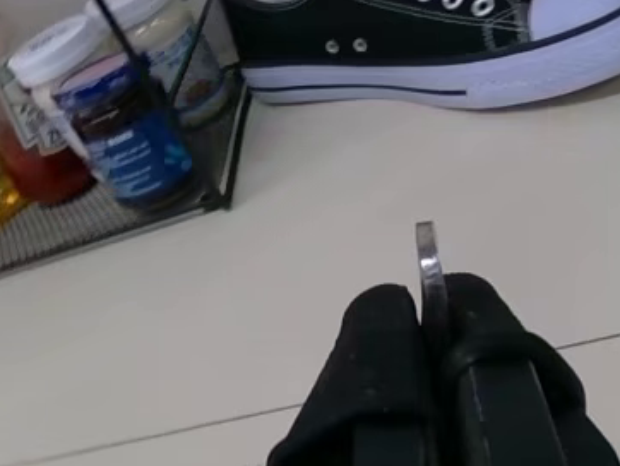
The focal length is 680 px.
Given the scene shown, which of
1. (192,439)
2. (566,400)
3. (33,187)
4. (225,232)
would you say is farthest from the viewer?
(33,187)

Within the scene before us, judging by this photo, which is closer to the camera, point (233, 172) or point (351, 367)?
point (351, 367)

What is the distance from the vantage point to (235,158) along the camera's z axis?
43.5 centimetres

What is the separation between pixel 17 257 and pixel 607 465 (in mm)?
441

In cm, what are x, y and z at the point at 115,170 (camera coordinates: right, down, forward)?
(-11.2, -3.6, 40.2)

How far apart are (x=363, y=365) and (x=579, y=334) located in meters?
0.189

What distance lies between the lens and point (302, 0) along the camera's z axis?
42.5cm

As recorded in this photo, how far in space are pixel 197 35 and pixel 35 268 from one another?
0.589ft

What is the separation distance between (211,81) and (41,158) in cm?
12.4

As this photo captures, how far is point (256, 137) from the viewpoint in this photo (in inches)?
17.73

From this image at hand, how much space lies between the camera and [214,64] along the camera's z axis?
0.476 metres

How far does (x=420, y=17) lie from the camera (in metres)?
0.373

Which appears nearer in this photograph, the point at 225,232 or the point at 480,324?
the point at 480,324

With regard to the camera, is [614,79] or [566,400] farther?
[614,79]

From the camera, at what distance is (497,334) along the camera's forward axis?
0.235 feet

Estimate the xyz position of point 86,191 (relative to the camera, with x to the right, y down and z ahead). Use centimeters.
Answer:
(-15.5, -2.9, 48.3)

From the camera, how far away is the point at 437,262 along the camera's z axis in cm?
8.9

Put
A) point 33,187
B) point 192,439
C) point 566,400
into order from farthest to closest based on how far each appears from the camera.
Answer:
1. point 33,187
2. point 192,439
3. point 566,400

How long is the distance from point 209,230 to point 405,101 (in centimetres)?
14.1

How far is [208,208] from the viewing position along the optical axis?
1.322 feet

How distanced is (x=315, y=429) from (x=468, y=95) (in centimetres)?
32.7

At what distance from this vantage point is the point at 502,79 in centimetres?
35.0

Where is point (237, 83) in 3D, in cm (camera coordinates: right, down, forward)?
(-5.2, -10.8, 49.4)
